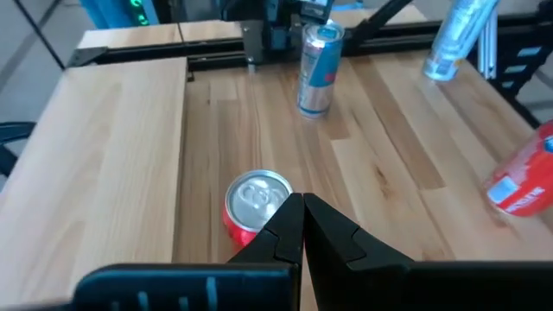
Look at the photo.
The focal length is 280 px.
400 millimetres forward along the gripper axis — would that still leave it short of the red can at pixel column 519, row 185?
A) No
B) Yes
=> A
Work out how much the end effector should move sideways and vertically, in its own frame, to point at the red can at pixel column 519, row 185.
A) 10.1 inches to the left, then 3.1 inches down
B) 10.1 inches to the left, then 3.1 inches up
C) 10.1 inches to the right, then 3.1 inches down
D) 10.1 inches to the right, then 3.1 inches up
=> C
